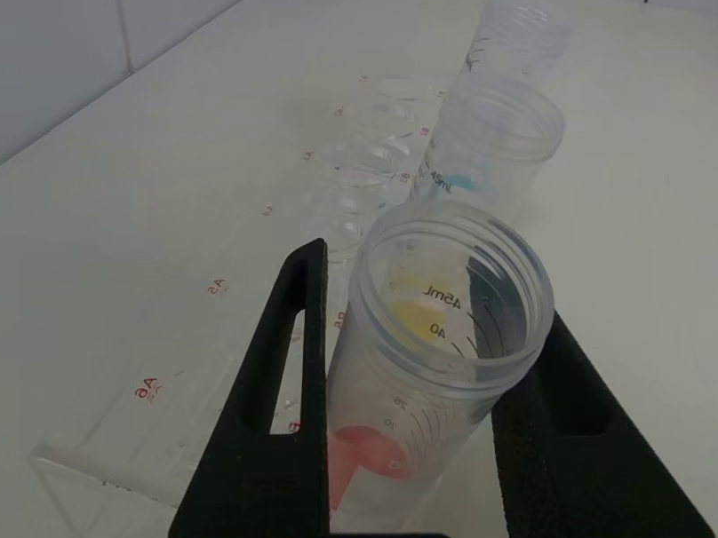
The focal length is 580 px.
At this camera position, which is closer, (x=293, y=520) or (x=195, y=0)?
(x=293, y=520)

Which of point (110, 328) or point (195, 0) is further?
point (195, 0)

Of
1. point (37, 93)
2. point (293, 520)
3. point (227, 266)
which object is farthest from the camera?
point (37, 93)

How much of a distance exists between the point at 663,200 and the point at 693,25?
0.370m

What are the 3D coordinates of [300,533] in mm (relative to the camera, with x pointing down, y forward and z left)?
(30, 64, 7)

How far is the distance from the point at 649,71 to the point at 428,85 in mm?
210

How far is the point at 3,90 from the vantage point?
315 mm

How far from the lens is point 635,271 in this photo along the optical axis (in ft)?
0.984

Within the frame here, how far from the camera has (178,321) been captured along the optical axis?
24.3cm

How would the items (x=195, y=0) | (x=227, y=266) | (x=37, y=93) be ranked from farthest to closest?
(x=195, y=0) > (x=37, y=93) > (x=227, y=266)

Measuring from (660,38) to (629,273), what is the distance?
0.388m

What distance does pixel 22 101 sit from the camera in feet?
1.081

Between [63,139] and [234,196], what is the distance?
116 mm

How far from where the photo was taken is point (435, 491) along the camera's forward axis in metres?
0.200

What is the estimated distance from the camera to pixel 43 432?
7.88 inches

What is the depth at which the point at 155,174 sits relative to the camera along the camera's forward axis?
322mm

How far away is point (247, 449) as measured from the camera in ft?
0.248

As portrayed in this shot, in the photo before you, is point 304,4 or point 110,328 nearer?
point 110,328

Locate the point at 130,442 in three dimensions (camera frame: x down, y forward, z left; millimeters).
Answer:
(61, 200, 81)

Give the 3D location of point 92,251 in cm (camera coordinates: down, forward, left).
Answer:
(-0.8, 27.1, 12.7)

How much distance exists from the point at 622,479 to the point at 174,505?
0.156 m

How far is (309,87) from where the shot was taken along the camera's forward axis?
0.420m

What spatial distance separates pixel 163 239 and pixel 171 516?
14.2 cm
